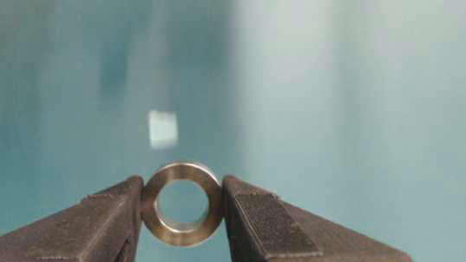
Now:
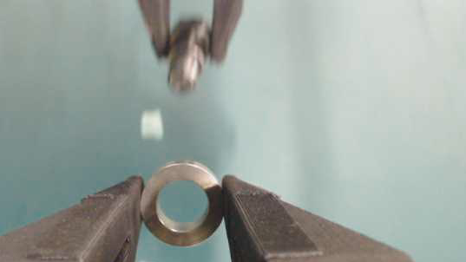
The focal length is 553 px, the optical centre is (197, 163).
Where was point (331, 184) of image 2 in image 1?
[378, 27]
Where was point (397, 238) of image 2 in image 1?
[453, 86]
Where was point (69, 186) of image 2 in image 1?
[76, 45]
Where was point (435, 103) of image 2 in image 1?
out of view
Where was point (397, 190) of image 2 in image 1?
[456, 30]
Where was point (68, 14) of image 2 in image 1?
out of view
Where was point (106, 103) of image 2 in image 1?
out of view
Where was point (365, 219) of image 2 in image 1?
[417, 67]
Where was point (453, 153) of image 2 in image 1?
out of view
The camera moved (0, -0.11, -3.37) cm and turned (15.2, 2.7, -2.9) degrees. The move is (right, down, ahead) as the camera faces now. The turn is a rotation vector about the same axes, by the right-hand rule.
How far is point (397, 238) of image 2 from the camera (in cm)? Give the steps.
Match in image 1: (453, 86)
Lens distortion: small
Without the rotation = (453, 86) rotated by (-15.2, -2.7, 2.9) degrees = (422, 246)
Parallax in x = 422 − 397 = 25 px
Pixels from centre = 422 − 197 = 225 px
Depth = (focal length × move right − pixels from centre × move ahead) ÷ parallax = (553 × 0 − 225 × (-3.37)) ÷ 25 = (0 − (-758.25)) ÷ 25 = 758.25 ÷ 25 = 30.3 cm
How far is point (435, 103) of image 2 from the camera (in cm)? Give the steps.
Match in image 1: out of view, so can't triangulate
Depth by eye ≈ 33.8 cm
